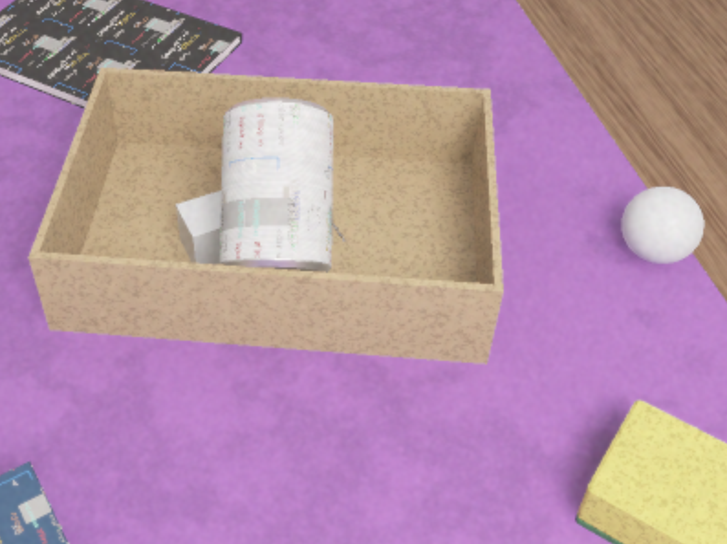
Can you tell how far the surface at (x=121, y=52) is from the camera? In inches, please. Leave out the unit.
34.3
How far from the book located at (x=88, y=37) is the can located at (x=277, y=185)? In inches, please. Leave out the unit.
14.3
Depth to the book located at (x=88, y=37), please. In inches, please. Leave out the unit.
34.8
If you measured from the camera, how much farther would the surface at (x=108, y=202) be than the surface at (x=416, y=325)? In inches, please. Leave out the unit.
4.2
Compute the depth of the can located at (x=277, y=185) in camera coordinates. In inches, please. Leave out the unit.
24.6
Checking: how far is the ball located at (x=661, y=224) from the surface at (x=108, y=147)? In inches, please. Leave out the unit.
16.5
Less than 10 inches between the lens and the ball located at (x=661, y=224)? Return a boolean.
false
